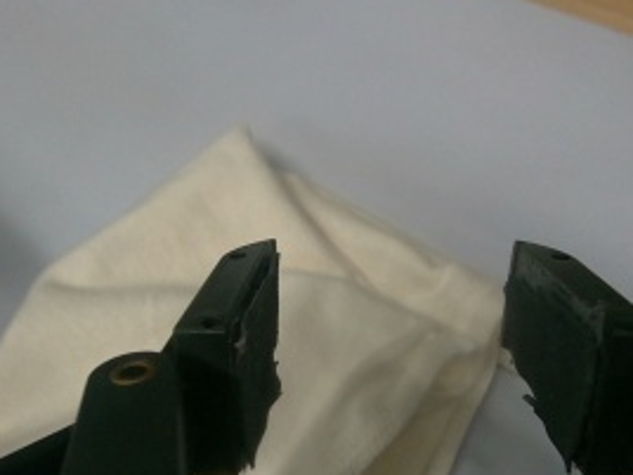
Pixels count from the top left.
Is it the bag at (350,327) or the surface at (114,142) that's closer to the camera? I'd say the bag at (350,327).
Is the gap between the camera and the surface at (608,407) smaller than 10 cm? Yep
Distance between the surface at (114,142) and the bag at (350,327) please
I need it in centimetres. My estimate is 15.9 cm.
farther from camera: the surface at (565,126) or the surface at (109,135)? Probably the surface at (109,135).
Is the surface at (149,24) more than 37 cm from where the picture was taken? Nope
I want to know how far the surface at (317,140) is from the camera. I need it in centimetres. It's 21.1 cm away.
